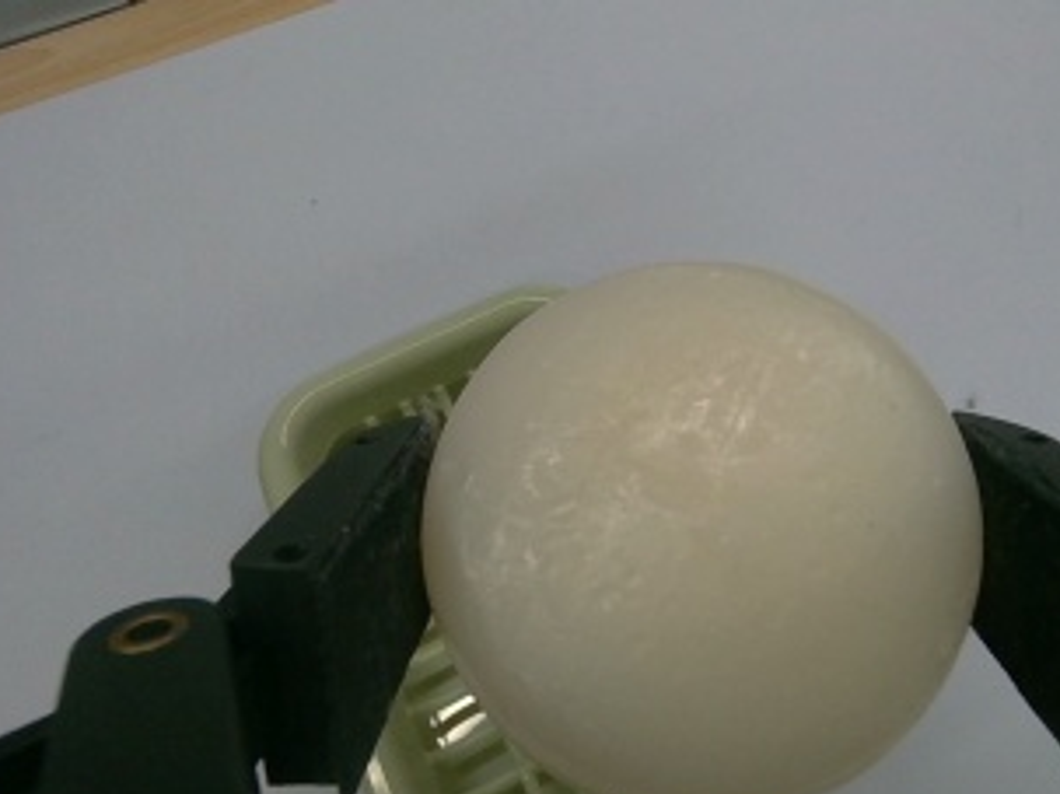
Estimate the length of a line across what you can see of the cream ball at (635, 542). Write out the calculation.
Real size: about 6.1 cm
Opposite edges: (425, 542), (981, 542)
Apparent size = 981 - 425 = 556 px
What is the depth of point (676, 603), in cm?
7.4
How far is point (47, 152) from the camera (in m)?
0.247
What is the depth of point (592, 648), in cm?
7.4
